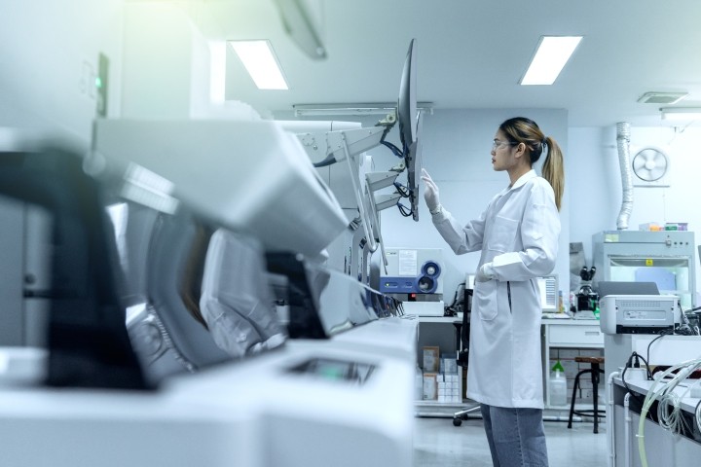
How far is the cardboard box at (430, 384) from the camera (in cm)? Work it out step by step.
Edges: (430, 372), (429, 400)
True size ≈ 19.8 cm
Size in pixels = √((430 - 429)² + (400 - 372)²) = 28 px
Focal length ≈ 620 px
Depth = focal length × true size / size in pixels = 620 × 19.8 / 28 = 438.4 cm
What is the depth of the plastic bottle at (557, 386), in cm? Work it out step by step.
Edges: (557, 360), (557, 406)
True size ≈ 33.5 cm
Size in pixels = 406 - 360 = 46 px
Depth = focal length × true size / size in pixels = 620 × 33.5 / 46 = 451.5 cm
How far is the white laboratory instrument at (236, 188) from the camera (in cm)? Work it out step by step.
Edges: (94, 121), (334, 241)
True size ≈ 31.9 cm
Size in pixels = √((334 - 94)² + (241 - 121)²) = 268 px
Depth = focal length × true size / size in pixels = 620 × 31.9 / 268 = 73.8 cm
